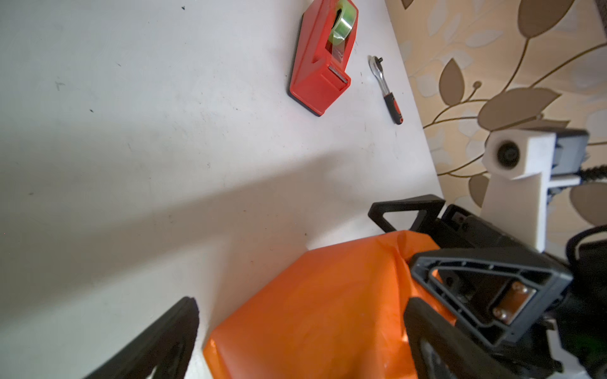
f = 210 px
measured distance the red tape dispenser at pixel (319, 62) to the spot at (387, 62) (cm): 35.6
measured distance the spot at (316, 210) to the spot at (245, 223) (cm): 10.0
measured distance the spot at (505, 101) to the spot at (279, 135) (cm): 58.9
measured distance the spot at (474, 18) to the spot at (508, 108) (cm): 22.4
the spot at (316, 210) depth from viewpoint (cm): 27.9
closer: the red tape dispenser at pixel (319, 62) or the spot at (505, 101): red tape dispenser at pixel (319, 62)
